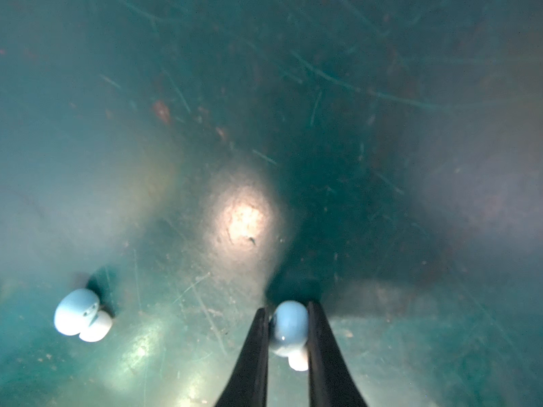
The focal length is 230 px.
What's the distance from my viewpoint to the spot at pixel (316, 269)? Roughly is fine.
Looks like 9 cm.
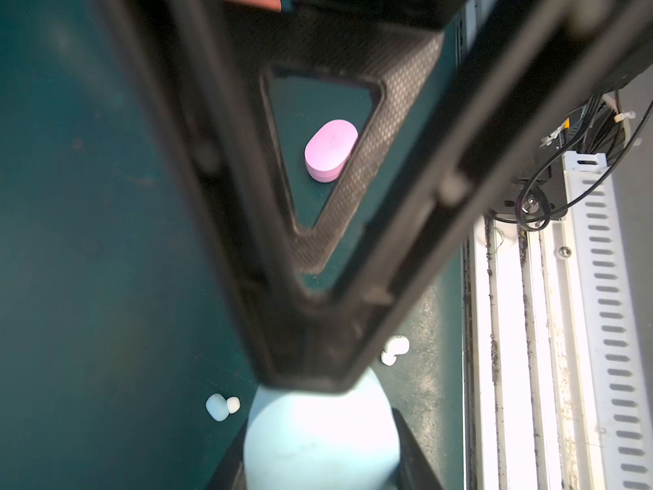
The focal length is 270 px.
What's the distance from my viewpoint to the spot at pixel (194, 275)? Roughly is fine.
Looks like 26 cm.
